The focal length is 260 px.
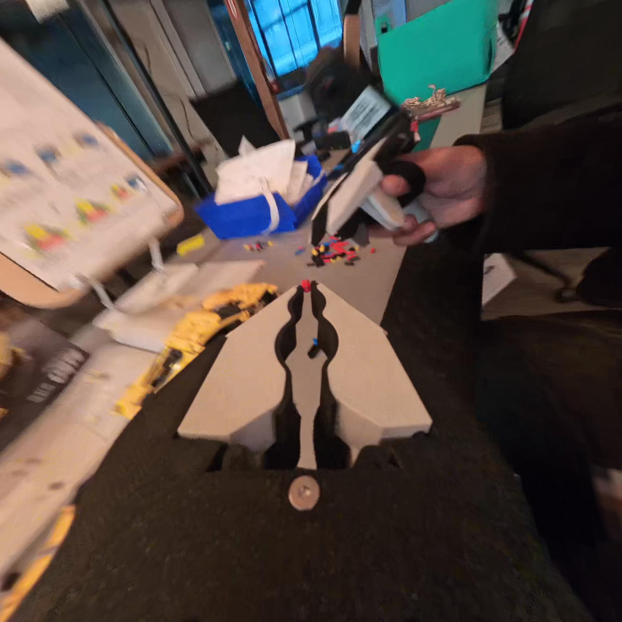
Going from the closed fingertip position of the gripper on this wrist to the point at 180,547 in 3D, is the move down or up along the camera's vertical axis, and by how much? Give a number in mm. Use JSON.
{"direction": "down", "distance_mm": 53}

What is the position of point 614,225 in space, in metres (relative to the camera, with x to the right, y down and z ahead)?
(0.286, -0.081, 0.246)

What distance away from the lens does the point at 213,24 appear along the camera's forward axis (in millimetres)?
4501

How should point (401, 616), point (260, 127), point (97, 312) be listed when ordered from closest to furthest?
1. point (401, 616)
2. point (260, 127)
3. point (97, 312)

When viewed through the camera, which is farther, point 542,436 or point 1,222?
point 1,222

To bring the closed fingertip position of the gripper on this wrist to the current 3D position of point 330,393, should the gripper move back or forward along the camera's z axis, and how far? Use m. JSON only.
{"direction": "back", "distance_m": 0.078}

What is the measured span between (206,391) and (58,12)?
203.66 inches

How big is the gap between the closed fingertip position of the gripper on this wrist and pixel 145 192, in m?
0.576

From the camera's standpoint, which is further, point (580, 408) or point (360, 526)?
point (580, 408)

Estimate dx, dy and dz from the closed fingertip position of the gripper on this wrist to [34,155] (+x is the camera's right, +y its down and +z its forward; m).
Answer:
(-0.472, -0.250, 0.293)

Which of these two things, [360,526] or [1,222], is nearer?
[360,526]

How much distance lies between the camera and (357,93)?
24.0 centimetres

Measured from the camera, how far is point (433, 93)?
1.028 metres

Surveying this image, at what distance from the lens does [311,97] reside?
0.248m

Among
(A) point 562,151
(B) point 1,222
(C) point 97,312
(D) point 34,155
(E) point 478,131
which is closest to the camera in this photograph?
(A) point 562,151

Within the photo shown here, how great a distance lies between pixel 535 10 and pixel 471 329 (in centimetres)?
129.6

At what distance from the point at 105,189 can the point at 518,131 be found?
0.648 meters

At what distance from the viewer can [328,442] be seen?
0.817ft

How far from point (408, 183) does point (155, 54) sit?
5.588 metres

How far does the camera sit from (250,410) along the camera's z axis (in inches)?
2.72

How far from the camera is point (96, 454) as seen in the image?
12.80 inches

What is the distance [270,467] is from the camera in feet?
0.799

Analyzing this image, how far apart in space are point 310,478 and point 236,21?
16.654 feet

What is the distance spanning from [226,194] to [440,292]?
62.1 centimetres

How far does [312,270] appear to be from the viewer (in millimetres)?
474

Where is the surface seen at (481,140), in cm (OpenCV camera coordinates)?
(16.2, -16.2, 24.8)

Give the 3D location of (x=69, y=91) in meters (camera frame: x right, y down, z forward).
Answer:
(-2.837, -2.578, 3.069)
